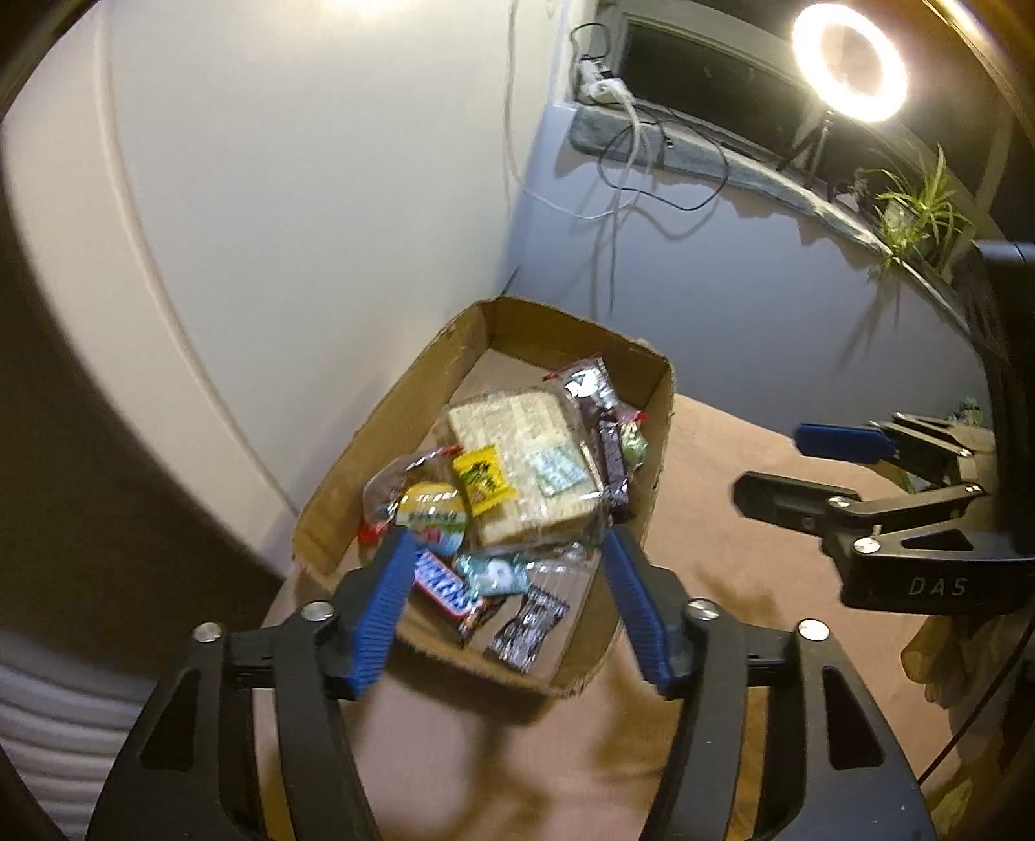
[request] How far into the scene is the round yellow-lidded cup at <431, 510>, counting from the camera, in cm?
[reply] 22.2 cm
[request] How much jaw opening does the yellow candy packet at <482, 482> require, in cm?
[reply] 2.5 cm
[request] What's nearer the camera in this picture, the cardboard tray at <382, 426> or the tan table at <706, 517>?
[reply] the cardboard tray
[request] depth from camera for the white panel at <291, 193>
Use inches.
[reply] 5.6 in
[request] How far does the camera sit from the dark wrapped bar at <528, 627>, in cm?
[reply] 20.9 cm
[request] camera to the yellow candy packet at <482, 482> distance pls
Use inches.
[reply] 9.0 in
